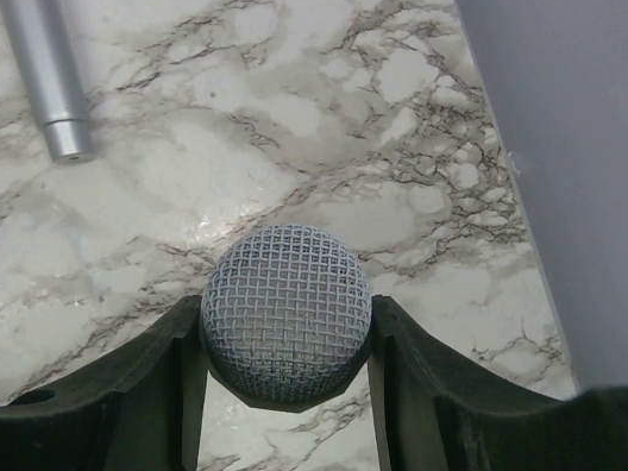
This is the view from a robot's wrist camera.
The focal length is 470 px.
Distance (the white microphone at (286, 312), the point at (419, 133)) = 30.8 centimeters
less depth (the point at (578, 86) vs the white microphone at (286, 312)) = the white microphone at (286, 312)
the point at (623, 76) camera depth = 33.8 centimeters
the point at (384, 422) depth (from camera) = 12.0 centimeters
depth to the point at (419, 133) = 38.3 centimeters
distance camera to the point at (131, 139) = 31.0 centimeters
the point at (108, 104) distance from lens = 30.7 centimeters
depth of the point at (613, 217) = 38.0 centimeters
